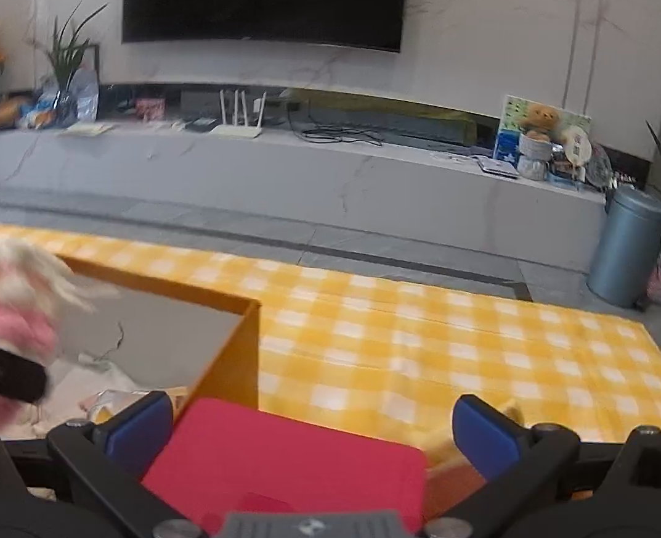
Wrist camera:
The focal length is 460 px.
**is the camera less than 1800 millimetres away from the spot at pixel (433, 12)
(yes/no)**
yes

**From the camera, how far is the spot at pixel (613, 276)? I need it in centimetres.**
approximately 135.3 centimetres

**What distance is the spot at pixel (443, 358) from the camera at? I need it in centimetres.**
approximately 42.9 centimetres

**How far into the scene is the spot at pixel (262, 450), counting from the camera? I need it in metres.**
approximately 0.186 metres

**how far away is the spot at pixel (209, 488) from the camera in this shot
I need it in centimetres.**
approximately 16.5 centimetres

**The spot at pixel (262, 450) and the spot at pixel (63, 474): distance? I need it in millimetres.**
approximately 123 millimetres

